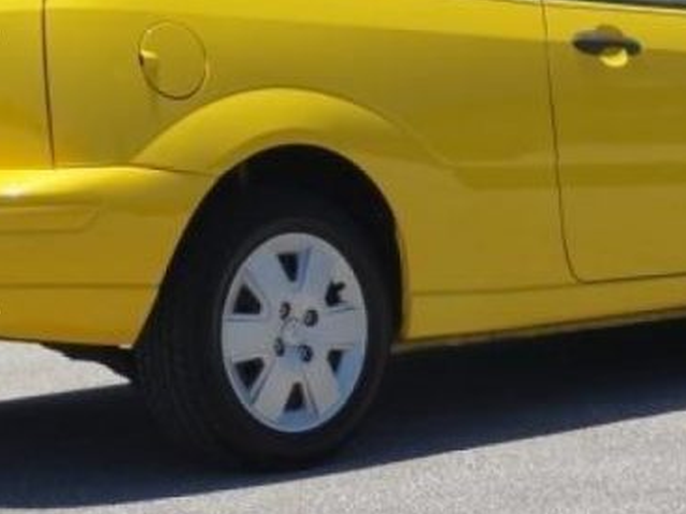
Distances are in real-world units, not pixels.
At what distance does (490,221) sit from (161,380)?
1.06m

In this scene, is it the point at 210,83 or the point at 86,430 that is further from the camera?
the point at 86,430

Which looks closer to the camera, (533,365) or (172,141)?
(172,141)

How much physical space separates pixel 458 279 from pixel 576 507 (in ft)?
3.24

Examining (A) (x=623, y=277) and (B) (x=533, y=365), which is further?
(B) (x=533, y=365)

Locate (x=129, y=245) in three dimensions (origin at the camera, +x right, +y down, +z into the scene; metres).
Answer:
(-0.48, -0.03, 4.86)

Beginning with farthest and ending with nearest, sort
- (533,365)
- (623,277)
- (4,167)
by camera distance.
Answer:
1. (533,365)
2. (623,277)
3. (4,167)

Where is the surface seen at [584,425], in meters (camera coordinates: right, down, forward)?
(0.65, 0.46, 5.84)

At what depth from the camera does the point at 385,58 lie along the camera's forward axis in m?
5.38

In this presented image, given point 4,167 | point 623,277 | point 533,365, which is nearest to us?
point 4,167

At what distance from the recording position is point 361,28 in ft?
17.5

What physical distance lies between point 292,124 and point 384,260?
1.84 ft

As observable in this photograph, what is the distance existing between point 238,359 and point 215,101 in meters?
0.61

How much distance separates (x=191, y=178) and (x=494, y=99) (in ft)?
3.41

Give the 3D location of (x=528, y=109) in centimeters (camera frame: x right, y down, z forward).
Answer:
(49, -39, 571)

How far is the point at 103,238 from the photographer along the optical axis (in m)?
4.82

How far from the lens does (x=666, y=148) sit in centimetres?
608

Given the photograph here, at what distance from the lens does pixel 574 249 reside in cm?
586

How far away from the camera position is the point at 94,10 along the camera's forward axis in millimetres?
4837

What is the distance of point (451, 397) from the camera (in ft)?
21.4

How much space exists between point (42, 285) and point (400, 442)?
4.19 feet

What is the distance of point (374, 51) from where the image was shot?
17.6 ft

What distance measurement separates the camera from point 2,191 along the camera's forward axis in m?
4.77
